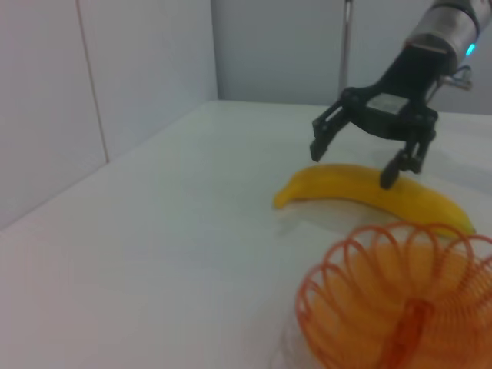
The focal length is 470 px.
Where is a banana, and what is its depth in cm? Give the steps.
Pixel: (413, 203)
Opposite edges: (289, 182), (459, 206)
Size in the image = sqrt((459 - 289)^2 + (206 - 182)^2) = 172 px
Physical size: about 16.1 cm
Distance = focal length * physical size / size in the image = 470 * 16.1 / 172 = 44.0 cm
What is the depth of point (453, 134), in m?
0.65
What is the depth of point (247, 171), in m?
0.58
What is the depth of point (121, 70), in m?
0.62
